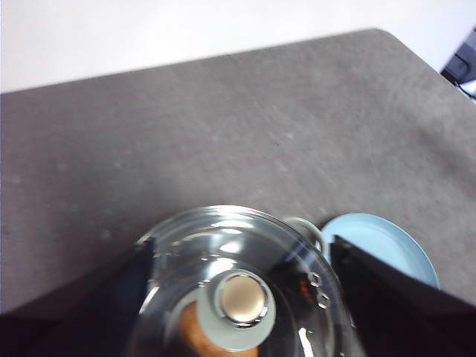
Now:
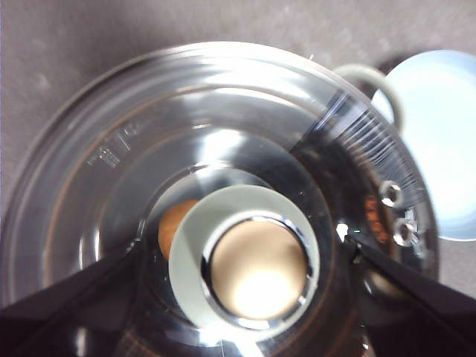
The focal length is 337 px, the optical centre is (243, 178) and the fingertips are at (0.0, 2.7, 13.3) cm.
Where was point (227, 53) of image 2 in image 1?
[227, 212]
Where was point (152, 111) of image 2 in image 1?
[184, 243]
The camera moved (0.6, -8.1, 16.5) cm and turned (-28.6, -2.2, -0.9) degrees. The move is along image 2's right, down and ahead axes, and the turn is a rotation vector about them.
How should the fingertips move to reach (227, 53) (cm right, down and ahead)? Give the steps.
In image 1: (227, 212)
Lens distortion: small, but the parallax is too slight for a reliable depth
Depth ~ 20.6 cm
Right of the camera = (x - centre x) * depth / focal length = (227 - 243) * 20.6 / 337 = -1.0 cm
Down from the camera = (y - centre y) * depth / focal length = (53 - 178) * 20.6 / 337 = -7.6 cm
From the fingertips = (right, down, depth) - fingertips = (-1.0, -7.6, 20.6) - (0.0, 2.7, 13.3) = (-1.0, -10.3, 7.3) cm
Between the fingers? no
